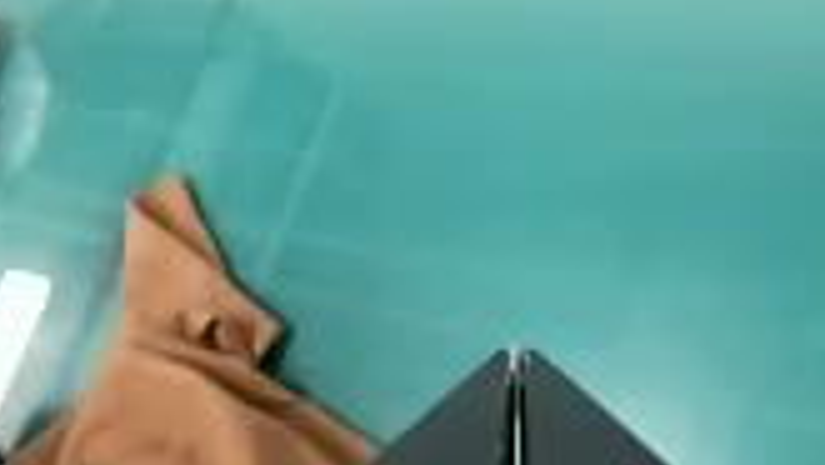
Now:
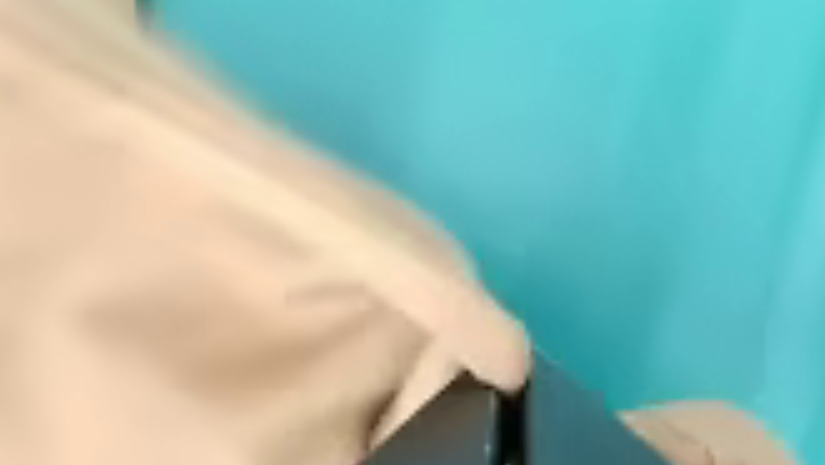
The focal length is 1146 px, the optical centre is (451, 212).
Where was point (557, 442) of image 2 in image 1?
on the gripper
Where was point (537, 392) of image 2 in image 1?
on the gripper
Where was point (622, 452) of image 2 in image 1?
on the gripper
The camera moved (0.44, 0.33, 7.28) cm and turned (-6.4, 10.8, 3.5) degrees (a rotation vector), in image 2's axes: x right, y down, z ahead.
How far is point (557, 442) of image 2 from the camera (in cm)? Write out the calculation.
Same point in image 1: it moves with the camera, so can't triangulate
Depth ≈ 13.4 cm
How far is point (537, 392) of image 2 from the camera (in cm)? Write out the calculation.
Same point in image 1: it moves with the camera, so can't triangulate
Depth ≈ 14.9 cm
